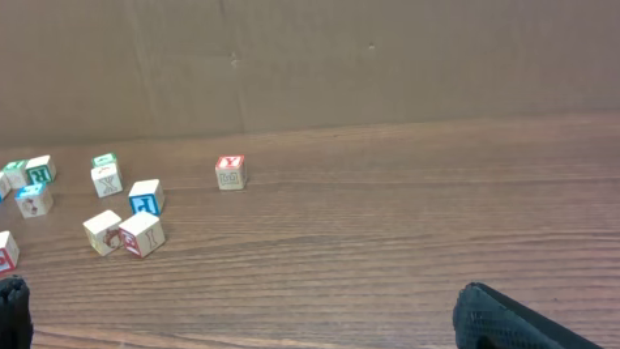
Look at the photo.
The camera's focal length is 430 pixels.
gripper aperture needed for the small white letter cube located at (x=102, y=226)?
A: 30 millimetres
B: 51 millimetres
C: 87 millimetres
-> A
